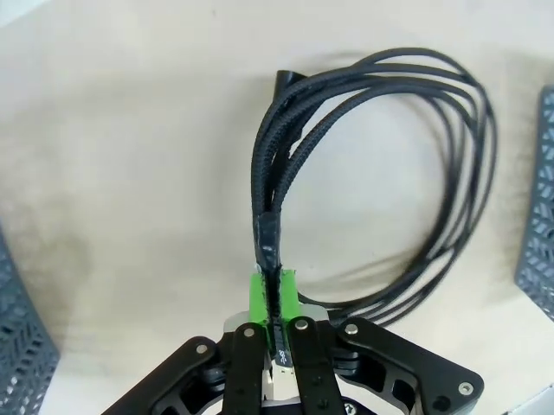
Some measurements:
Prompt: Farther one, the spot at (x=401, y=130) or the spot at (x=222, y=309)? Answer in JSON.
Response: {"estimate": "spot at (x=222, y=309)"}

Prompt: Can you tell how far the spot at (x=26, y=84) is from the camera in mm? Roughly is fine. Answer in JSON.
Response: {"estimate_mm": 149}

Prompt: Quick one: depth of the spot at (x=54, y=349) in mm? Roughly is fine. Answer in JSON.
Response: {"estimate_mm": 218}

Prompt: Along the viewing direction, how far away is the spot at (x=305, y=213) in mm? Roughly is fine. Answer in JSON.
Response: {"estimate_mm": 201}

Prompt: Along the viewing direction, how far away is the spot at (x=245, y=305) in mm? Roughly is fine. Answer in JSON.
Response: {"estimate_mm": 221}

